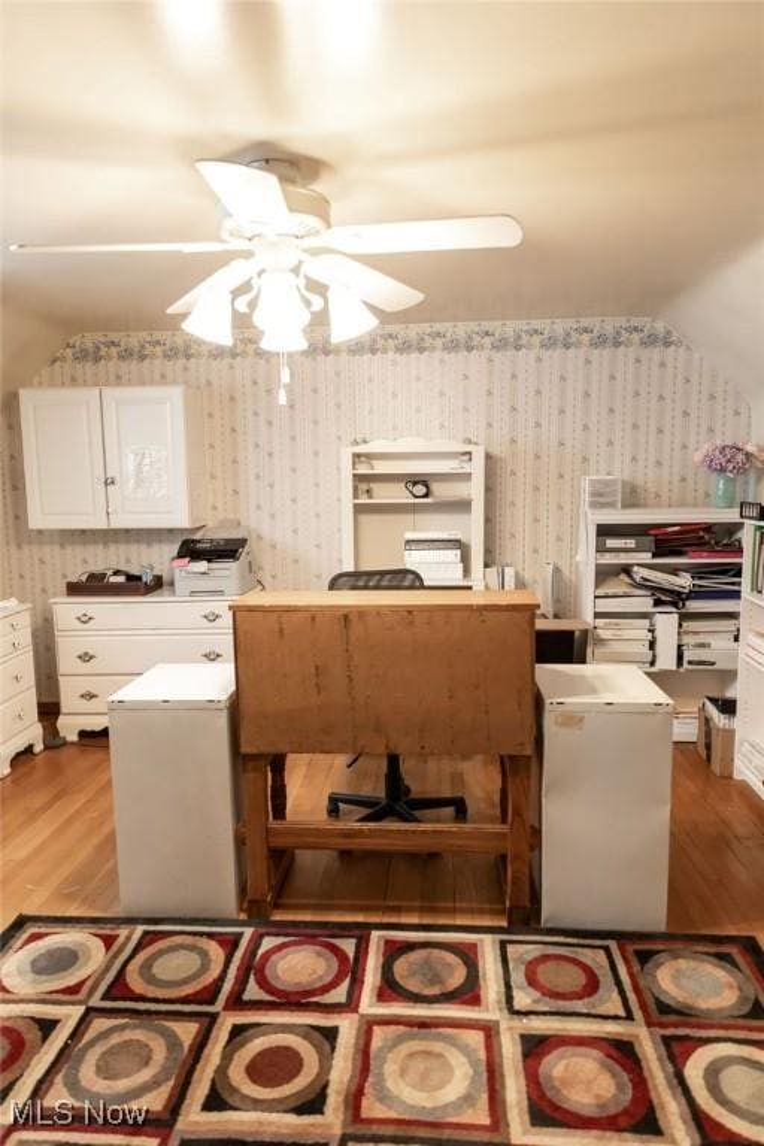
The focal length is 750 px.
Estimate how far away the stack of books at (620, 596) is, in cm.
395.1
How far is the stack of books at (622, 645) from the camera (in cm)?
395.9
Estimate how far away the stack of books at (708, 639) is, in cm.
395.1
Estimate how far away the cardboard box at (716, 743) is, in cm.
356.8
